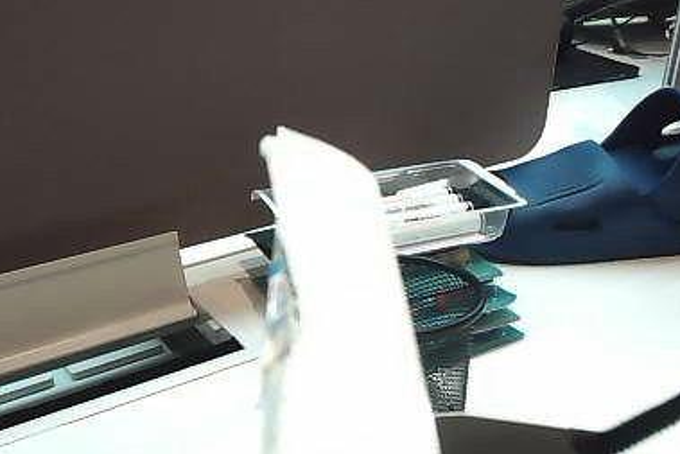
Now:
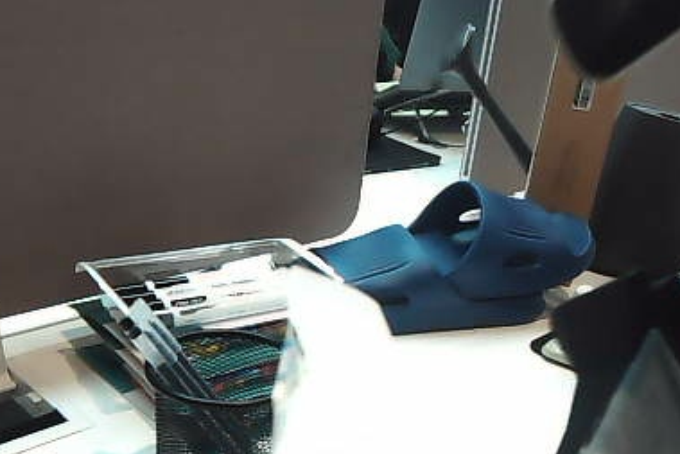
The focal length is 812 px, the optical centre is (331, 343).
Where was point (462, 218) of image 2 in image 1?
[665, 131]
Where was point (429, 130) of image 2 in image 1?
[627, 39]
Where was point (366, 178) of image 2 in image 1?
[554, 95]
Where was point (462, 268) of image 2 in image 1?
[664, 186]
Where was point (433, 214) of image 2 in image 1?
[631, 127]
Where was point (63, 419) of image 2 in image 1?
[240, 346]
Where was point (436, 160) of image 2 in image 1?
[634, 71]
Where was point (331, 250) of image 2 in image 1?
[514, 171]
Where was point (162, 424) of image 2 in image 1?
hidden
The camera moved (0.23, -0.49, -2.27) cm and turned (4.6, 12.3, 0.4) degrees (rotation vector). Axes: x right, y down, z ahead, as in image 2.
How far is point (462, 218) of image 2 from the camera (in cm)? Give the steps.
Match in image 1: (665, 131)
Lens distortion: small
Corrected for the turn = (665, 131) rotated by (-4.6, -12.3, -0.4) degrees = (470, 209)
Shift in y = 209 − 218 = -9 px, too small to triangulate
Estimated depth ≈ 79.5 cm
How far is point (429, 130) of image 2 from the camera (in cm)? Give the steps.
Match in image 1: (627, 39)
Lens distortion: small
Corrected for the turn = (627, 39) rotated by (-4.6, -12.3, -0.4) degrees = (435, 123)
Shift in y = 123 − 130 = -7 px, too small to triangulate
Estimated depth ≈ 146.3 cm
